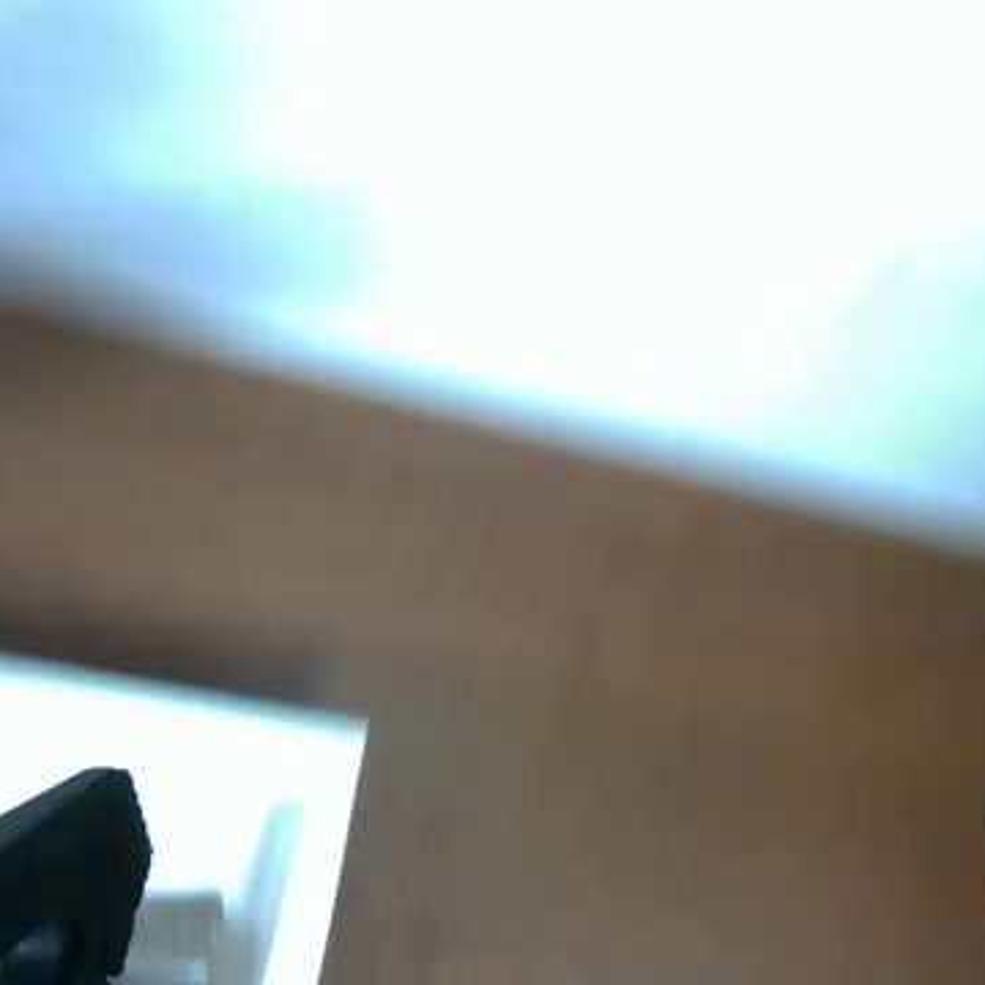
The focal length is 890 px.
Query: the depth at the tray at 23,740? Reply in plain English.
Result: 0.330 m.
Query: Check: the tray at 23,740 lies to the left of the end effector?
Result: Yes.
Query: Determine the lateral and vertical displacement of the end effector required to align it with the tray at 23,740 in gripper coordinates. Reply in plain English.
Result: Move the gripper 0.202 m to the left and 0.151 m down.
